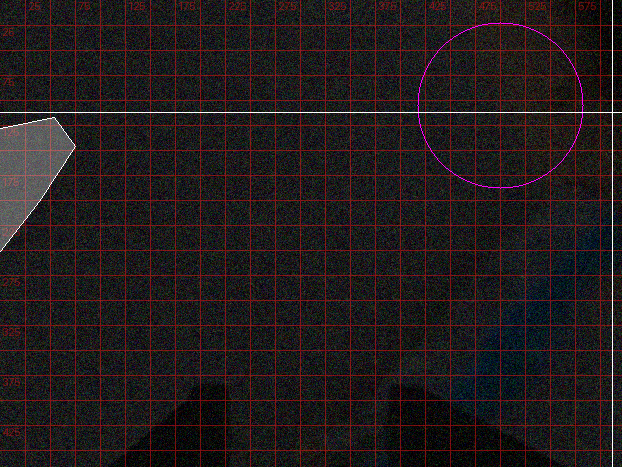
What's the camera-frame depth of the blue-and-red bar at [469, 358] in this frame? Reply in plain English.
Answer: 21 cm, roughly.
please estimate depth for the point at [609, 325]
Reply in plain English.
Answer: 24 cm.
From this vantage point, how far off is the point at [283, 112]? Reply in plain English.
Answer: 23 cm, roughly.
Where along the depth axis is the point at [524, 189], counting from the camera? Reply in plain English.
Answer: 24 cm or so.
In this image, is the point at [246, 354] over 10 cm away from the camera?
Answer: Yes.
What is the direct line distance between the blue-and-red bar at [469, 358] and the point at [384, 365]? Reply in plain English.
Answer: It's about 3 cm.
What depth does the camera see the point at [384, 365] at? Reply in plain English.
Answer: It's about 22 cm away.
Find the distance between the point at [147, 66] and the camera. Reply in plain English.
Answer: Somewhere near 23 cm.
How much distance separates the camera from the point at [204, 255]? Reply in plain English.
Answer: Somewhere near 22 cm.
